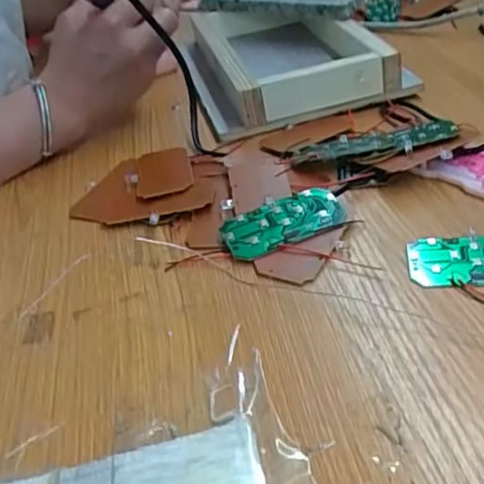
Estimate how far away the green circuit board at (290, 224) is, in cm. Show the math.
Edge pixels: (224, 246), (339, 200)
Real size ≈ 7.5 cm
Size in pixels = sqrt((339 - 224)^2 + (246 - 200)^2) = 124 px
Focal length ≈ 600 px
Depth = focal length * real size / size in pixels = 600 * 7.5 / 124 = 36.3 cm
